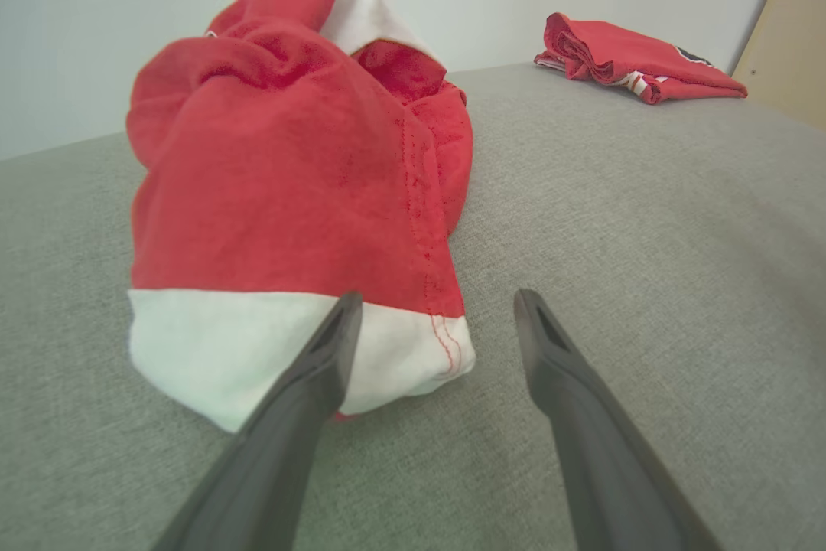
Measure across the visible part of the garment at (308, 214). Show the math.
Real size ≈ 13.7 cm
Endpoints: (131, 217), (461, 212)
Apparent size = √((461 - 131)² + (217 - 212)²) = 330 px
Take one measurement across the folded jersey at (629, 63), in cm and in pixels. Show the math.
Real size ≈ 23.6 cm
Endpoints: (543, 36), (737, 97)
Apparent size = √((737 - 543)² + (97 - 36)²) = 203 px
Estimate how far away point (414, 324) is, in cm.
12.3
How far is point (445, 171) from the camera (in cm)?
19.1
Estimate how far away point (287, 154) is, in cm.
11.2
